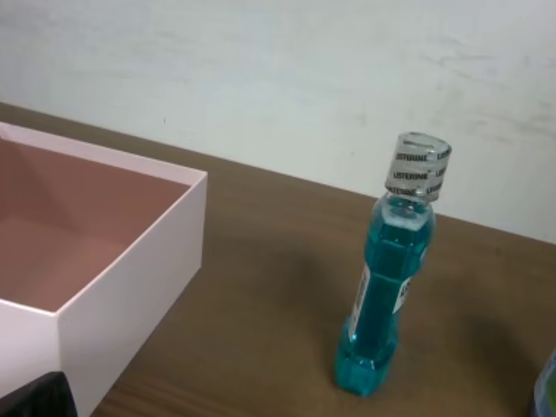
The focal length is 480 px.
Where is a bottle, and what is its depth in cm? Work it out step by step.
Pixel: (403, 212)
Edge pixels: (365, 258), (418, 271)
Span in pixels = √((418 - 365)² + (271 - 258)²) = 55 px
Real span ≈ 3.1 cm
Depth = focal length × real span / span in pixels = 480 × 3.1 / 55 = 27.1 cm
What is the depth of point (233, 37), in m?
0.59
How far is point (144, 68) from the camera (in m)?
0.63
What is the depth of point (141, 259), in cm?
29.4
